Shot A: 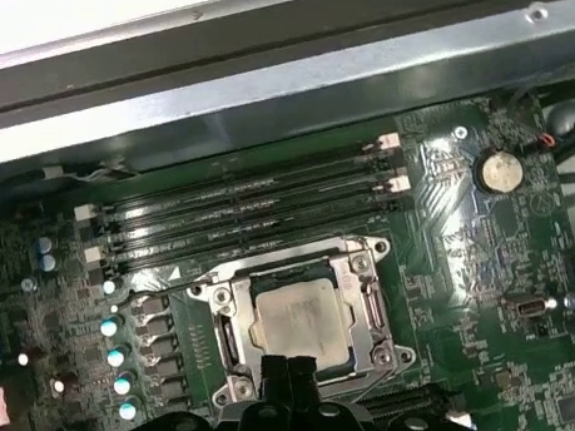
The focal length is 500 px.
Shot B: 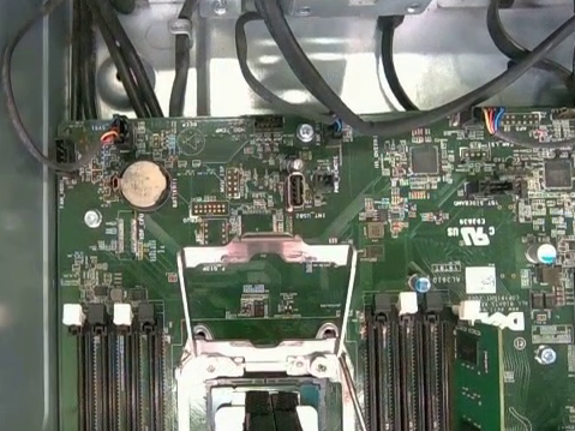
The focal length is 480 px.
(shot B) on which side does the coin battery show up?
left
